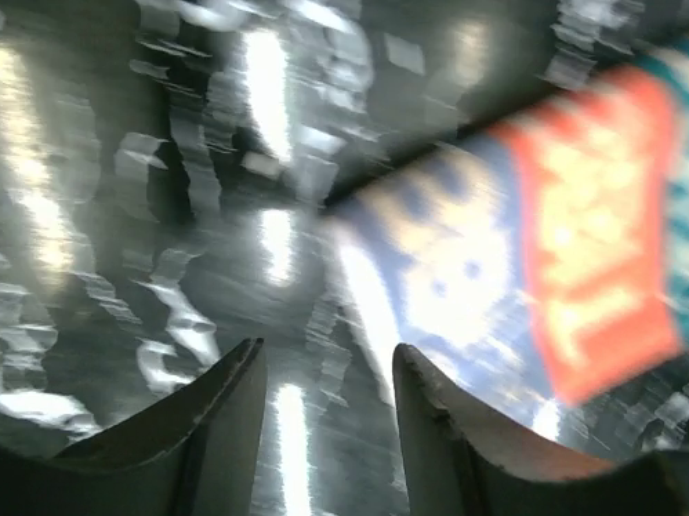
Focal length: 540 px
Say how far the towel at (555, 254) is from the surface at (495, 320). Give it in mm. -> Approximately 36 mm
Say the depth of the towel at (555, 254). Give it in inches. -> Approximately 8.6 in
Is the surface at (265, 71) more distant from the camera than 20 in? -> No
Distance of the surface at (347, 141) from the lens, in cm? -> Approximately 19.1 cm
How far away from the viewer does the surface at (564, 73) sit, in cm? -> Approximately 20.9 cm
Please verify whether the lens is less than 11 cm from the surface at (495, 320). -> No
